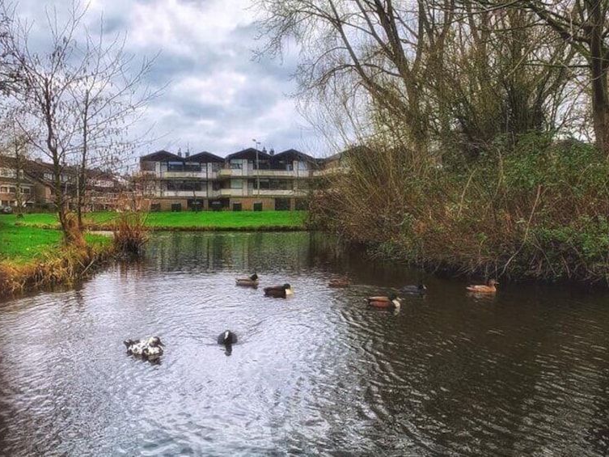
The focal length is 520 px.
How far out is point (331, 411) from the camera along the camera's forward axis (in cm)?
620

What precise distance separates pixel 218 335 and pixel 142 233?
51.5ft

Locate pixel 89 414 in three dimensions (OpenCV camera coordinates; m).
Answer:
(-2.52, 2.18, 6.20)

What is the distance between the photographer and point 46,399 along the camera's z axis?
6.63m

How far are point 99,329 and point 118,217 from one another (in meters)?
13.4

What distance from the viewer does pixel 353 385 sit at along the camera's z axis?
7023 millimetres

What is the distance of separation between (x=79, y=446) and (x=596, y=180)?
42.9 ft

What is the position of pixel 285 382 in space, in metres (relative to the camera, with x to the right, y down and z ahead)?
(-0.27, 2.12, 7.21)

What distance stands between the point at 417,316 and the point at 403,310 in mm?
640

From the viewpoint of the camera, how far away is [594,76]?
47.8 ft

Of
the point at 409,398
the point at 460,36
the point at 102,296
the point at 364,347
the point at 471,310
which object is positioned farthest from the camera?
the point at 460,36

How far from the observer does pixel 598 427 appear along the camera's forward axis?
18.3 ft

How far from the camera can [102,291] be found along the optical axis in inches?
554

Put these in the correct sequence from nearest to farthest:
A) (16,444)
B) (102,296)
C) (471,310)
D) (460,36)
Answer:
(16,444)
(471,310)
(102,296)
(460,36)

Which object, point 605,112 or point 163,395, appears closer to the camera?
point 163,395

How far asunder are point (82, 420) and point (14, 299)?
7.90 metres

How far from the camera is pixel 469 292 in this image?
13.3 meters

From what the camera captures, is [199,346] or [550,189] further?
[550,189]

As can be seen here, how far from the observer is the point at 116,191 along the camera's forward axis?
68.4 ft

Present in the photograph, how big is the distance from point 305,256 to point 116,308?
12.3m

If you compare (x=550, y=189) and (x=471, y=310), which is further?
(x=550, y=189)

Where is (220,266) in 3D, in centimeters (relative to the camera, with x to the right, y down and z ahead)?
(-317, 143, 1980)

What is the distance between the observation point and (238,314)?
11.4 meters
